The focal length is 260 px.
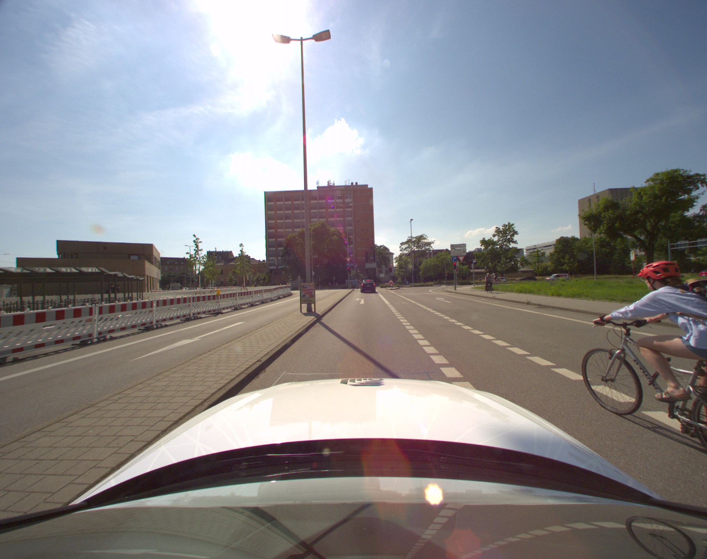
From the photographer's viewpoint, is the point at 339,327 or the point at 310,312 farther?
the point at 310,312

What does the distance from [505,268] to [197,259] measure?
60271mm

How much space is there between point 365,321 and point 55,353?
328 inches

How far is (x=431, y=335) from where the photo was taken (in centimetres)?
718

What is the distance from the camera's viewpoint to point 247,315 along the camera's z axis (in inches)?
489

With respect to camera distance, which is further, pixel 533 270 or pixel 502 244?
pixel 533 270

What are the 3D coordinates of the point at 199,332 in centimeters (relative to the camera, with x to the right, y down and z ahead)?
(-505, 169, 840)

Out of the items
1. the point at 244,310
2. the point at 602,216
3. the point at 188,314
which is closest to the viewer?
the point at 188,314

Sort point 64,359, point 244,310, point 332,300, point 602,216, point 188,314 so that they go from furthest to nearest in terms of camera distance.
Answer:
point 602,216
point 332,300
point 244,310
point 188,314
point 64,359

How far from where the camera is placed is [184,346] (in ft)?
20.7

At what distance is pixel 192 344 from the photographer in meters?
6.47

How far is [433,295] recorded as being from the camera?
24229mm

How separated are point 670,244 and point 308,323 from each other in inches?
3346

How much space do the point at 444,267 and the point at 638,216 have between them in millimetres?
38948

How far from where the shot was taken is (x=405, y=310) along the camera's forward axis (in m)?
12.8

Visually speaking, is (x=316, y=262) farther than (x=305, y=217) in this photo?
Yes

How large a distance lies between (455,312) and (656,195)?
1167 inches

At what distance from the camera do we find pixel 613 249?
76.0 metres

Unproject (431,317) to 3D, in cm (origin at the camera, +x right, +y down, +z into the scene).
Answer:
(295, 156, 1073)

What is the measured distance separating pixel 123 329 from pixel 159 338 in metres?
2.26

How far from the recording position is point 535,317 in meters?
10.1

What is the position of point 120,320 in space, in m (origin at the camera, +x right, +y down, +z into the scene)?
(-10.96, 1.94, 12.21)

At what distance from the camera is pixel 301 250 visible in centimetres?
7483
